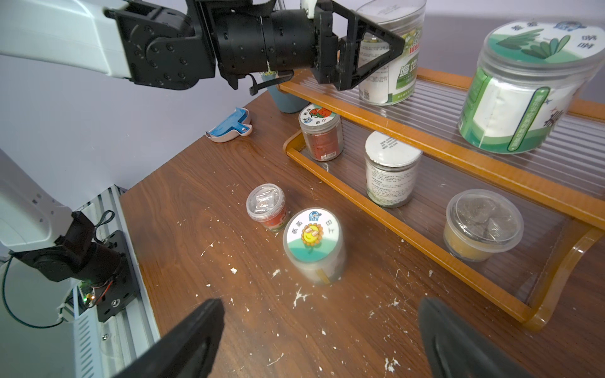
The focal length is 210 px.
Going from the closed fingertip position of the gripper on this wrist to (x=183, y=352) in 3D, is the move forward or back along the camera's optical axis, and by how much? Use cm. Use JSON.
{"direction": "back", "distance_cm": 2.7}

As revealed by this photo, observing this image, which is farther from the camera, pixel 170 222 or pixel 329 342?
pixel 170 222

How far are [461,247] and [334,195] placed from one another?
0.229 metres

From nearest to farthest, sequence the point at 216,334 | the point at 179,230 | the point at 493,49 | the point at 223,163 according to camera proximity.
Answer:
the point at 216,334, the point at 493,49, the point at 179,230, the point at 223,163

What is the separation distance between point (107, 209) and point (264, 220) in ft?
1.721

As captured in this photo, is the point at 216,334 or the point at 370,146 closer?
the point at 216,334

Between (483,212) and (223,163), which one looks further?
(223,163)

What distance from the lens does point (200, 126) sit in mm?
703

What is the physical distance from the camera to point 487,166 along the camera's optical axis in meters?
0.214

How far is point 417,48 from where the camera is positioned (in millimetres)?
261

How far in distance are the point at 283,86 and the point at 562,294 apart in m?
0.508

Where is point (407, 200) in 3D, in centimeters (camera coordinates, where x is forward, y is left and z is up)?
(37.2, -16.7, -1.6)

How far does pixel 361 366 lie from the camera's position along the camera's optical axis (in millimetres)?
271

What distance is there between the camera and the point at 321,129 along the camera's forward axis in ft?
1.359

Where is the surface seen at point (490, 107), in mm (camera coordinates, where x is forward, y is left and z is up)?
(199, -168, 73)

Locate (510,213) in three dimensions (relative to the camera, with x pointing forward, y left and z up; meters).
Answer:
(0.265, -0.249, -0.026)

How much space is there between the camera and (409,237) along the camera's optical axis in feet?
1.090

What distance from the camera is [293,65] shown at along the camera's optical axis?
0.262 m

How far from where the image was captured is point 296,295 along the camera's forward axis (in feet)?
1.121

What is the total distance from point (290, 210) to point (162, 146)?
0.512m

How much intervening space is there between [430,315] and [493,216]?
0.267 meters

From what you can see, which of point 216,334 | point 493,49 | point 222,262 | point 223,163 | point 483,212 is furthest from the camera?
point 223,163

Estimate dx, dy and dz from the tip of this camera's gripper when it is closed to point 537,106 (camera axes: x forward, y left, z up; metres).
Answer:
(0.085, -0.192, 0.118)

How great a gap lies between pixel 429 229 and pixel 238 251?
1.133 feet

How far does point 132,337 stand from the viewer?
0.362 metres

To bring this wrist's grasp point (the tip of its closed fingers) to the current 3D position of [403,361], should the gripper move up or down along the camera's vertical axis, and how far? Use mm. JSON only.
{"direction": "down", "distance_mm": 149}

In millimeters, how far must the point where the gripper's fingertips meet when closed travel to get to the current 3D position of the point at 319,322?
252
